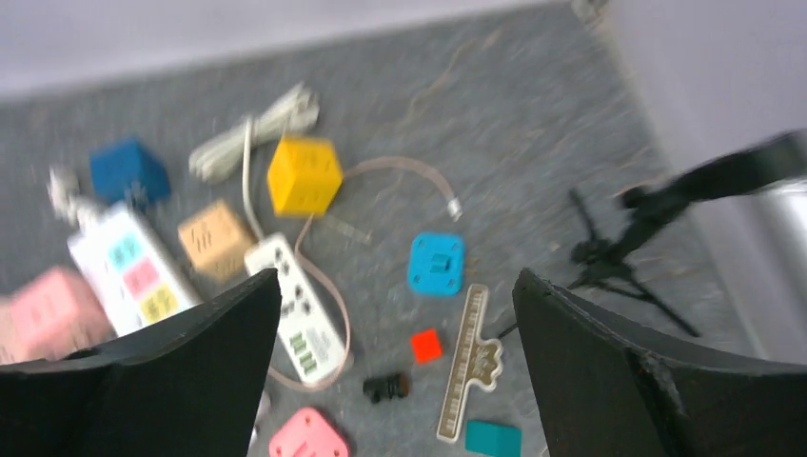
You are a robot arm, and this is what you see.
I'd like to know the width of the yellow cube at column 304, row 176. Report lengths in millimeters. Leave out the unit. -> 85
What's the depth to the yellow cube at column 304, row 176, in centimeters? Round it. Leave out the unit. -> 42
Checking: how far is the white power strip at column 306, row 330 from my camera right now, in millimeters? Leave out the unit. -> 400
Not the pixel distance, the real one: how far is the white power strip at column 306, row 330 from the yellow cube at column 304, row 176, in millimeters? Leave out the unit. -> 154
